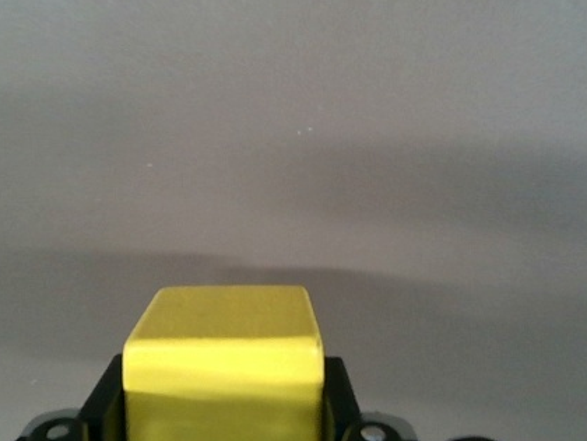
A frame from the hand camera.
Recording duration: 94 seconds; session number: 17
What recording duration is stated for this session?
94 seconds
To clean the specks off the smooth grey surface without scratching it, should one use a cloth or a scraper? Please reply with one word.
Cloth
Depth estimate for the block at [222, 406], please.
around 5.3in
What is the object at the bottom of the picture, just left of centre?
A yellow block-like piece with rounded edges
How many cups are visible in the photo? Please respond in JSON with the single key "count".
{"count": 0}
